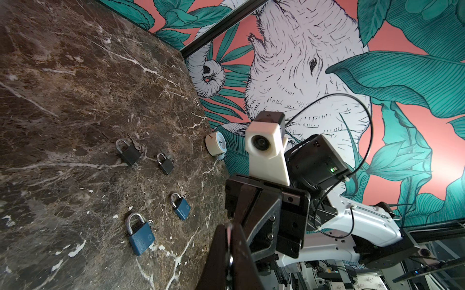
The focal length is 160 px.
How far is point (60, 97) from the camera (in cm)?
26.0
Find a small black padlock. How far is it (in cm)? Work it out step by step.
Location: (167, 166)
Edges: (158, 153), (170, 171)
Size in pixels = √((170 - 158)² + (171 - 153)²) = 22 px
True size ≈ 5.2 cm
Depth = focal length × true size / size in pixels = 160 × 5.2 / 22 = 37.8 cm
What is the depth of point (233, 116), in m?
0.77
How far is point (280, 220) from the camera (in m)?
0.19
